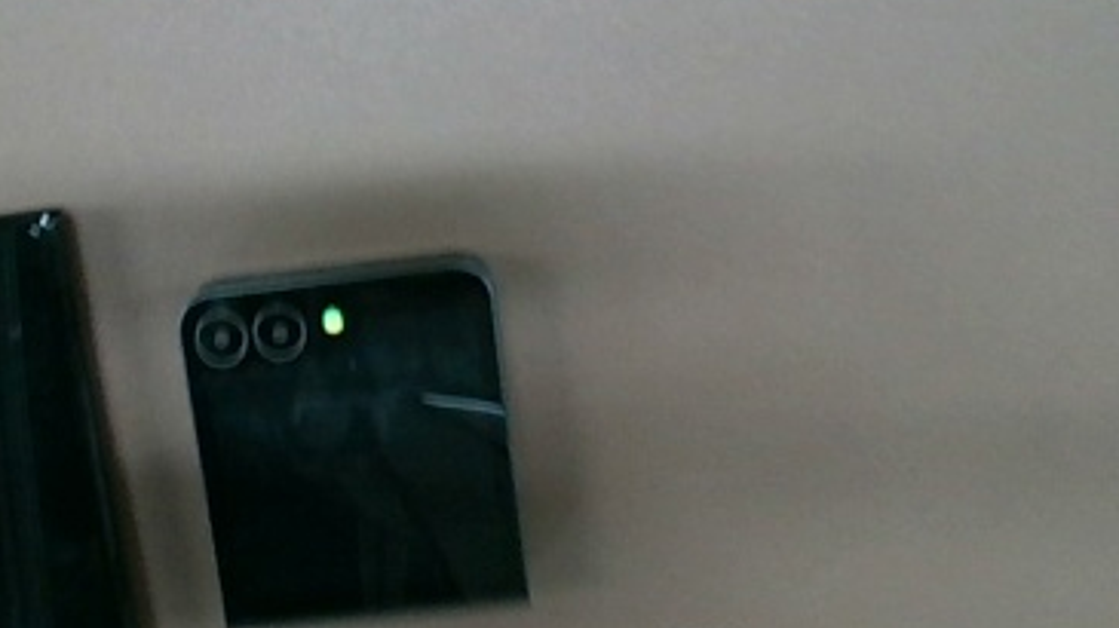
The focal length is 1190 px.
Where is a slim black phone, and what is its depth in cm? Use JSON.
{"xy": [344, 384], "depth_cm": 27.0}
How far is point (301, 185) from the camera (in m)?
0.274
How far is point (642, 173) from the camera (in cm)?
27.0
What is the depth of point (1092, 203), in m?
0.268
